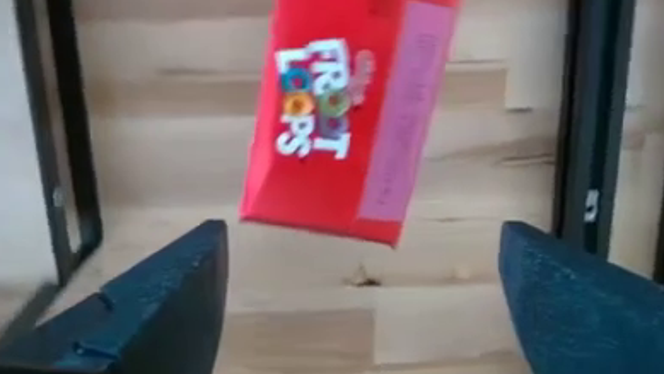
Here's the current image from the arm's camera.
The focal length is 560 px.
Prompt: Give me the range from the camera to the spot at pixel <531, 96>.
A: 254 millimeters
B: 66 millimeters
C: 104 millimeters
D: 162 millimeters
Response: A

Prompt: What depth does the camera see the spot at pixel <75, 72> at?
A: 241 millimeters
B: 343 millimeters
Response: A

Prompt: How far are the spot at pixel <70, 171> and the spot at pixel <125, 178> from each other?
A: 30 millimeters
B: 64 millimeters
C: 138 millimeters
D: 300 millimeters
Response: A

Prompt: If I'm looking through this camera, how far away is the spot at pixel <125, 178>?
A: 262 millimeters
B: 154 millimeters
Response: A

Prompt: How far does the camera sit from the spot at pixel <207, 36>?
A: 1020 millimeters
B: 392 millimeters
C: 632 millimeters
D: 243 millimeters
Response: D

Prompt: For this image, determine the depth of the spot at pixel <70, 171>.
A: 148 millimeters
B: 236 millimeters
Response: B

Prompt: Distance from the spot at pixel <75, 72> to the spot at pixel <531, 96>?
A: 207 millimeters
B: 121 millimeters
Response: A

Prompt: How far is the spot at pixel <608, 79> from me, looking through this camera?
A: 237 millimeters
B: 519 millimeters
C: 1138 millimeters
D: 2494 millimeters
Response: A

